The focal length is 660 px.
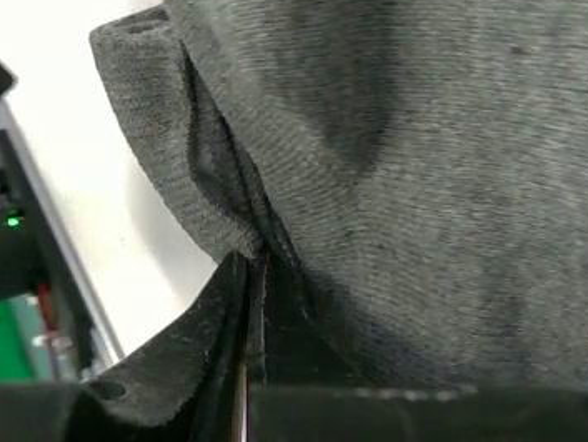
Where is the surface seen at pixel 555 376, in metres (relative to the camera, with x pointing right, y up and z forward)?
(0.038, -0.022, 0.096)

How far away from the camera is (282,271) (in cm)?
13.1

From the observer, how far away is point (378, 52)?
0.102 meters

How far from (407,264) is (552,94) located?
0.039 m

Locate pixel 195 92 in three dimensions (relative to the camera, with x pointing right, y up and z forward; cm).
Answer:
(-2.0, 2.7, 13.5)

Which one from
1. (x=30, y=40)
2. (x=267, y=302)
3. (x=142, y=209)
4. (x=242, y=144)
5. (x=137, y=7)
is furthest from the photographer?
(x=30, y=40)

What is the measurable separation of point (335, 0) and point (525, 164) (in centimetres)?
3.7

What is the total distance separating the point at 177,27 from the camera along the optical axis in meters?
0.123

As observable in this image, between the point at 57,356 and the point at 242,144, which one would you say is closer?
the point at 242,144

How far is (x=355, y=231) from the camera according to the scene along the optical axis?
0.389ft

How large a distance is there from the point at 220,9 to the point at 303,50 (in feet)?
0.054

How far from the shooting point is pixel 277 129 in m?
0.111

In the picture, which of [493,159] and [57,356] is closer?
[493,159]

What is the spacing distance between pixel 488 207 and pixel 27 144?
400mm

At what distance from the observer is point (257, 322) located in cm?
10.2

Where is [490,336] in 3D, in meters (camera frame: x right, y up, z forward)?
(0.031, -0.018, 0.103)

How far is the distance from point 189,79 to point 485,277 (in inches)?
2.79

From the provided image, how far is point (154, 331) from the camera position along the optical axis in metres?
0.281

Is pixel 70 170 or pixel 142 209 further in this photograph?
pixel 70 170

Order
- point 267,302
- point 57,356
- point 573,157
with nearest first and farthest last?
point 573,157 → point 267,302 → point 57,356

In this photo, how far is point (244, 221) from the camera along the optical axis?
140 mm

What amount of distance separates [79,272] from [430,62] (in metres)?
0.337

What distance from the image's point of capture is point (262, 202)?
0.137 m
